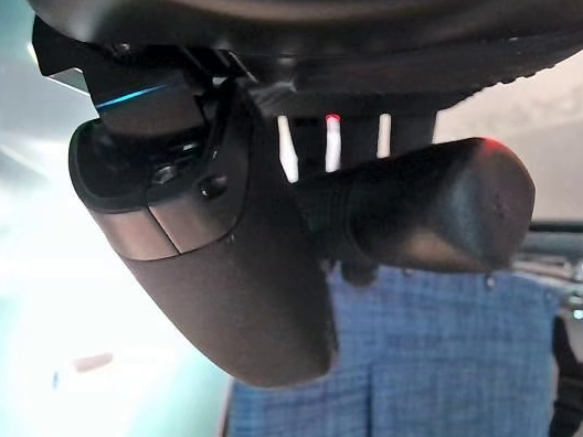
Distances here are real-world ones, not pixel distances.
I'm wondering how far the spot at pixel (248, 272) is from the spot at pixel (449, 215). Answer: Looks like 4.4 centimetres.
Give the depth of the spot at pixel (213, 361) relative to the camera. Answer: Around 7.6 centimetres.
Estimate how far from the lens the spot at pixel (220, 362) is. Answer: The camera is 7.6 centimetres from the spot at pixel (220, 362).
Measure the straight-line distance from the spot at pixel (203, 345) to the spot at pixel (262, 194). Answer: Straight line: 3.6 centimetres.
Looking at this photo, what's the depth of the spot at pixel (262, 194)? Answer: Somewhere near 6.2 centimetres.
